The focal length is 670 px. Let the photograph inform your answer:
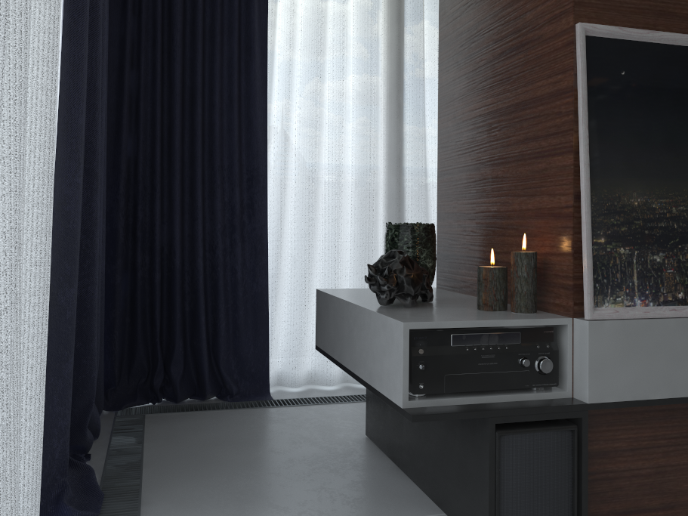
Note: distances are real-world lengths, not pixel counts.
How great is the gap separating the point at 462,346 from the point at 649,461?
576 millimetres

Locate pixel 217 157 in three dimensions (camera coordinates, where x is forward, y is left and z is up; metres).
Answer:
(2.72, 0.52, 0.41)

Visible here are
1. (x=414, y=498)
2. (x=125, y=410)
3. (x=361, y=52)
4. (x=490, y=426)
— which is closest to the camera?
(x=490, y=426)

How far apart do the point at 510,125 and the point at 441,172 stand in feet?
1.57

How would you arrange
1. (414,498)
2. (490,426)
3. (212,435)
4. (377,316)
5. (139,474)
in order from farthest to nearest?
(212,435), (139,474), (414,498), (377,316), (490,426)

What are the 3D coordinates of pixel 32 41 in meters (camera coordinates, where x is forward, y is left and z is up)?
(1.22, 0.58, 0.40)

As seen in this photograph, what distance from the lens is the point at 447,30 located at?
7.36ft

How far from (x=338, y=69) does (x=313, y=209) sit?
65 centimetres

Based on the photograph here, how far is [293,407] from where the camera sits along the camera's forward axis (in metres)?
2.68

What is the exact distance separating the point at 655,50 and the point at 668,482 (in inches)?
41.9

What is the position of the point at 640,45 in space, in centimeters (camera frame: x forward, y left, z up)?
(161, -73, 52)

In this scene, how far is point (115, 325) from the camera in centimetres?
264

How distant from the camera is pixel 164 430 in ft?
7.76

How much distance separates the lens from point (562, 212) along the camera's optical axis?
1623 millimetres

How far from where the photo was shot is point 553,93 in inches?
64.9

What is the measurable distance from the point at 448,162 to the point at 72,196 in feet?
3.94

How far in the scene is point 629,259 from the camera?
62.6 inches

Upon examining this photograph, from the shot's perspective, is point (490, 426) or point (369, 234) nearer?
point (490, 426)

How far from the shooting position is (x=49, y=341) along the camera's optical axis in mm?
1547

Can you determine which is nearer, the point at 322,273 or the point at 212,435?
the point at 212,435

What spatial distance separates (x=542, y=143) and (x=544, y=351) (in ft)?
1.72

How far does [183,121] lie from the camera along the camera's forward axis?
8.96 ft

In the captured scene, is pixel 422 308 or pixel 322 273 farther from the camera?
pixel 322 273
